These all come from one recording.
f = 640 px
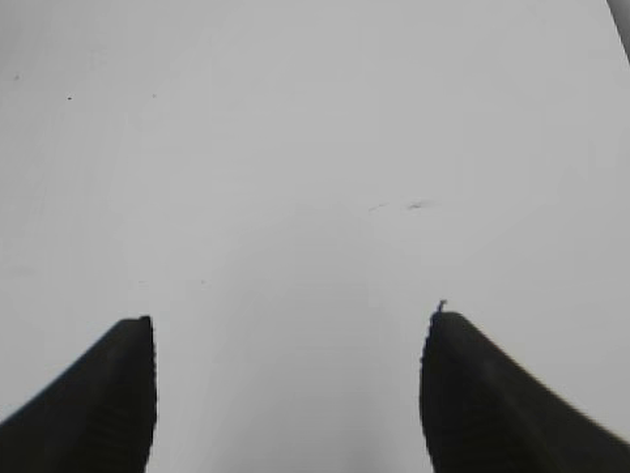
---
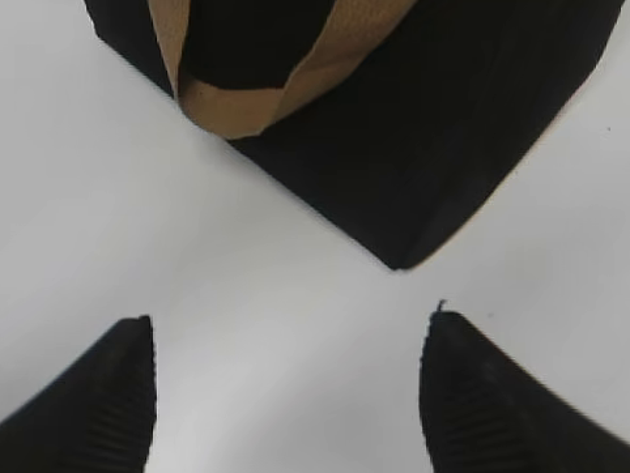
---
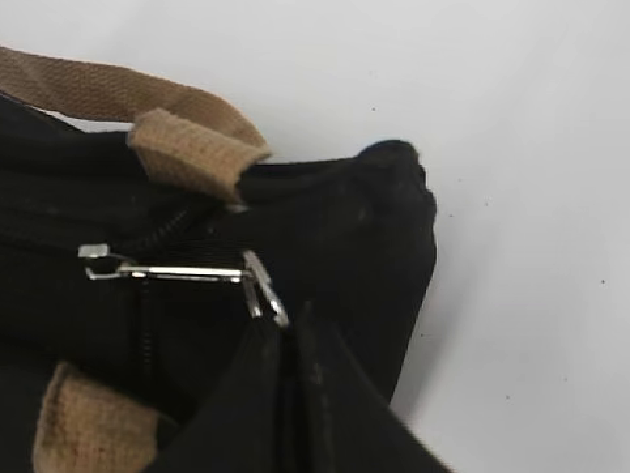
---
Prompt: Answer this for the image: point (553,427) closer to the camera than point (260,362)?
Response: nope

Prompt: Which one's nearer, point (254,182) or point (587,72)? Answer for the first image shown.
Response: point (254,182)

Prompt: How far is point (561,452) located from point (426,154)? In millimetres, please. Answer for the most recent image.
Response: 142 millimeters

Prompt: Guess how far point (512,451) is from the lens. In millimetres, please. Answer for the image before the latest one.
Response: 82 millimeters

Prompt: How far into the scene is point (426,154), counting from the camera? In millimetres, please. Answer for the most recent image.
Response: 308 millimeters

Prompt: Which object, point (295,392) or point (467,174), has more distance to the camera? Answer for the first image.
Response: point (467,174)

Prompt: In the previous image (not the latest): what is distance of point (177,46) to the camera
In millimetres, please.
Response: 291 millimeters

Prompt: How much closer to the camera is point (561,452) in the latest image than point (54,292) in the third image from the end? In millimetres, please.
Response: 44 millimeters

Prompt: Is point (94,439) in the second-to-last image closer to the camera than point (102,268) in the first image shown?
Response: yep

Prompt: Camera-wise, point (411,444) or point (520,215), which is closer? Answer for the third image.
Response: point (411,444)

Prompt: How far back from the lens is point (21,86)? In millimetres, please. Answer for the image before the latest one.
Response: 358 millimeters

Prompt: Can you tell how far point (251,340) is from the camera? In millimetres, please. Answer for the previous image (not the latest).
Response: 323 millimeters

